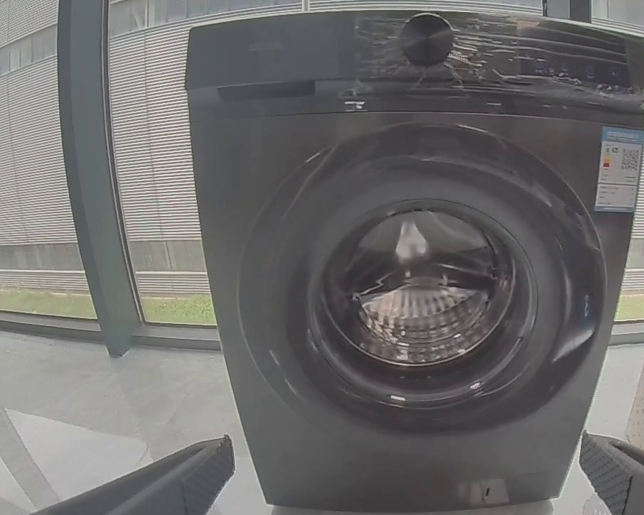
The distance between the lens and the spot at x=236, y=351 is 538 millimetres.
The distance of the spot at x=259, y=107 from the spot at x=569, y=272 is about 428 millimetres.
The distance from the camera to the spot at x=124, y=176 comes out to 1226 millimetres.
